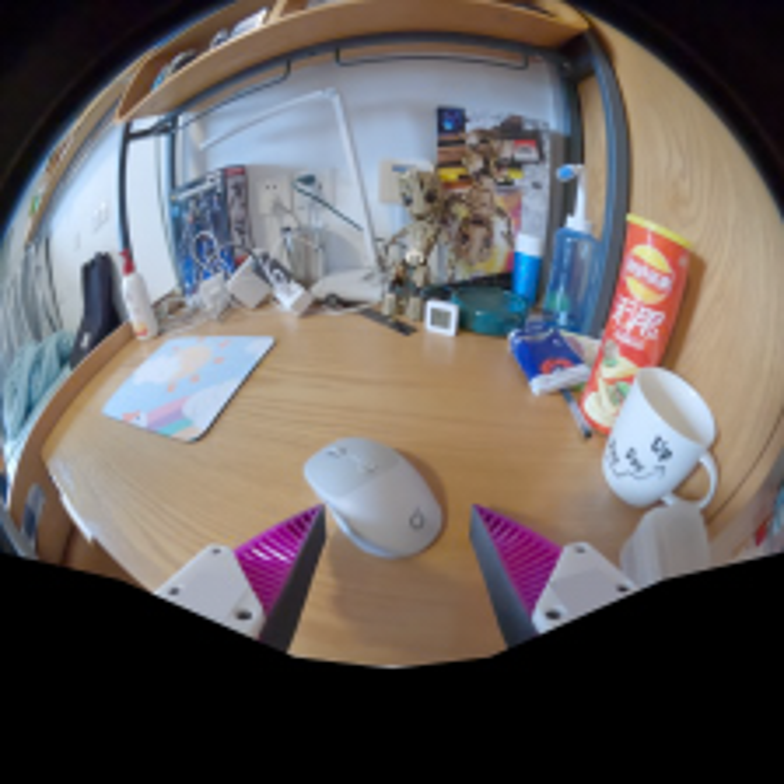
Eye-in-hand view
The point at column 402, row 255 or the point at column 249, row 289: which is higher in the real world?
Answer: The point at column 402, row 255 is higher.
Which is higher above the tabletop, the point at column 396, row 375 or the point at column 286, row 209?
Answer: It's the point at column 286, row 209.
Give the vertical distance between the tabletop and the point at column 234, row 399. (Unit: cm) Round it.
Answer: It's 0 centimeters up.
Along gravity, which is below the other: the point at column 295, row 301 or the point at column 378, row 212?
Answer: The point at column 295, row 301 is lower.
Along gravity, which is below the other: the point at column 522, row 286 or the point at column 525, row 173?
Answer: It's the point at column 522, row 286.
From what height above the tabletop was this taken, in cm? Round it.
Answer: It's 20 centimeters up.
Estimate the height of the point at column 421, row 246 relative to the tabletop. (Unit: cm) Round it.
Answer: Its height is 10 centimeters.
